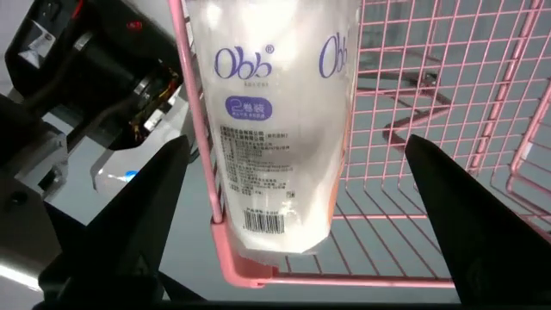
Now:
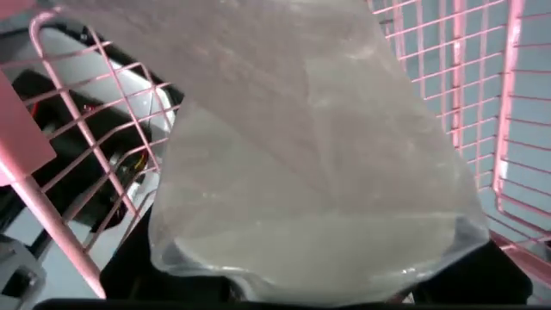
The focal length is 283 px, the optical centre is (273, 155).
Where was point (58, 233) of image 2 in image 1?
[192, 92]
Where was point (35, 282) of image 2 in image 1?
[58, 181]
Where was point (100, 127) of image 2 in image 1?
[140, 46]
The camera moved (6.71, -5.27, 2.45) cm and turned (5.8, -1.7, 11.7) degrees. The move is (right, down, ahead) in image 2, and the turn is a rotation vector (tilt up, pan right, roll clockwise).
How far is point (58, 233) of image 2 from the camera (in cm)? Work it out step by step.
Match in image 1: (192, 92)
Lens distortion: small
Corrected for the turn = (192, 92) rotated by (-5.8, 1.7, -11.7) degrees = (194, 138)
Disparity in x = 194 − 58 = 136 px
Pixels from centre = 194 − 273 = -79 px
Depth = (focal length × move right − pixels from centre × move ahead) / disparity = (283 × 6.71 − (-79) × 2.45) / 136 = (1898.93 − (-193.55)) / 136 = 2092.48 / 136 = 15.4 cm
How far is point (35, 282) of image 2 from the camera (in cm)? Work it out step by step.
Match in image 1: (58, 181)
Lens distortion: small
Corrected for the turn = (58, 181) rotated by (-5.8, 1.7, -11.7) degrees = (79, 252)
Disparity in x = 79 − 35 = 44 px
Pixels from centre = 79 − 273 = -194 px
Depth = (focal length × move right − pixels from centre × move ahead) / disparity = (283 × 6.71 − (-194) × 2.45) / 44 = (1898.93 − (-475.3)) / 44 = 2374.23 / 44 = 54.0 cm
